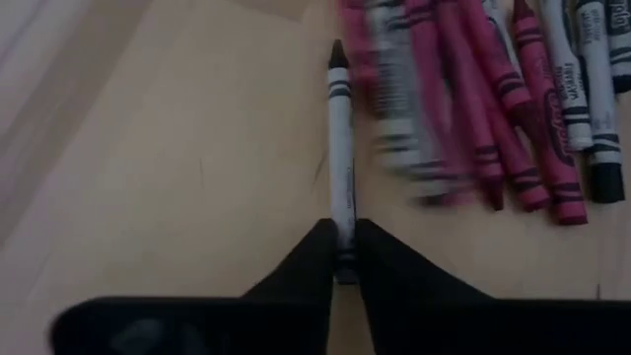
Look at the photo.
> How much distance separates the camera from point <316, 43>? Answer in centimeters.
Somewhere near 12.3 centimeters.
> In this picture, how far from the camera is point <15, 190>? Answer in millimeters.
Depth: 116 millimeters.
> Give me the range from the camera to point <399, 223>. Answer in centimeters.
That's 10.5 centimeters.
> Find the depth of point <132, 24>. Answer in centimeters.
Around 13.1 centimeters.
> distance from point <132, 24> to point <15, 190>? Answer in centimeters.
Looks like 7.8 centimeters.
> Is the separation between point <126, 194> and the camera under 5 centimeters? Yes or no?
no
